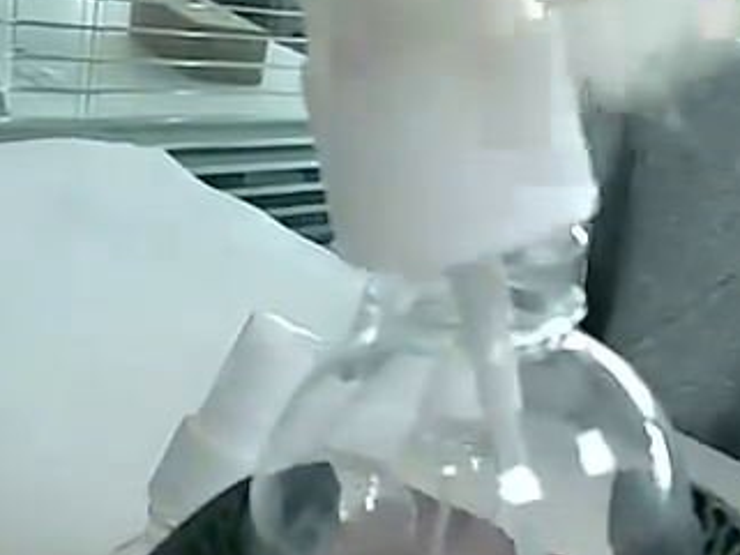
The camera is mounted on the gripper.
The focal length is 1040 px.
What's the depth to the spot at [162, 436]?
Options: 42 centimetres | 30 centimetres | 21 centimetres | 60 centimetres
42 centimetres

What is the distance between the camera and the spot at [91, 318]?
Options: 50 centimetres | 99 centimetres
50 centimetres

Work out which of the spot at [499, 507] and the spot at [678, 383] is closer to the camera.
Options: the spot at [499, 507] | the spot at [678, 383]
the spot at [499, 507]

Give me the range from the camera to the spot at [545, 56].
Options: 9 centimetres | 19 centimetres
9 centimetres

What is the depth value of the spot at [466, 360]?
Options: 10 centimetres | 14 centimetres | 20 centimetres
10 centimetres

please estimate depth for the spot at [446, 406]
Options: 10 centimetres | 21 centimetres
10 centimetres

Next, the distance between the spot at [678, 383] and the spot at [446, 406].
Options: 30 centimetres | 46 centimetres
46 centimetres

